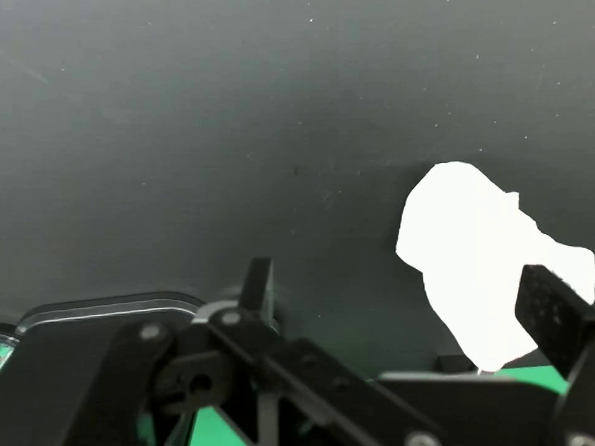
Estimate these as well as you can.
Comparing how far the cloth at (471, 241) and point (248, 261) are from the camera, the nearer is the cloth at (471, 241).
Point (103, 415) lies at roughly 8.3 cm from the camera.
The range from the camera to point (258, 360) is 9.5 cm.
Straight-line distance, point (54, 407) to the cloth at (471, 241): 44.3 cm.
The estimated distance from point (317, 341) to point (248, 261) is 15.9 cm.
